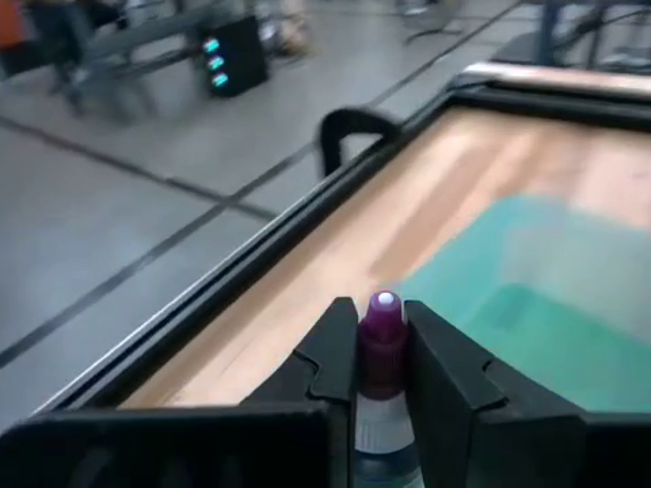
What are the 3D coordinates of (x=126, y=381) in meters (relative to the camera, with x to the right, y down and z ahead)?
(-0.121, 0.085, 0.274)

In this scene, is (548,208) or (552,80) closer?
(548,208)

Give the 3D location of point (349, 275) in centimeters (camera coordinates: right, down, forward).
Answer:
(1.9, 2.5, 34.2)

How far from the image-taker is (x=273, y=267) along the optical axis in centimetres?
36.3

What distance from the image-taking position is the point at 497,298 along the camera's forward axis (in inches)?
11.89

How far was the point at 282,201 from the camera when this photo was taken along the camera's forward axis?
2.122 metres

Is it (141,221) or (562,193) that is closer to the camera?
(562,193)

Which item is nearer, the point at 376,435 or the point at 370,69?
the point at 376,435

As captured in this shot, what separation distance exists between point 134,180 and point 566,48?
7.200 ft

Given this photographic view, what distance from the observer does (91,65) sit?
300.7 centimetres

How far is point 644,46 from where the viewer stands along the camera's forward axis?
2.338 meters

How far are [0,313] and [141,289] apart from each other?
53.2cm

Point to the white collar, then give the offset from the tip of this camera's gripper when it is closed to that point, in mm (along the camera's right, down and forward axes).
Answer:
(380, 423), offset (-4, 20, -12)

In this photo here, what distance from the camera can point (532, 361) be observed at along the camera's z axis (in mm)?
258

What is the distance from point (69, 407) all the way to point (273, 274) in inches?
6.28

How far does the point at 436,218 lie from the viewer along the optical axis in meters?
0.389

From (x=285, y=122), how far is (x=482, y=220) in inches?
105.98

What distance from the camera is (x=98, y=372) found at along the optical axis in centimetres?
27.6
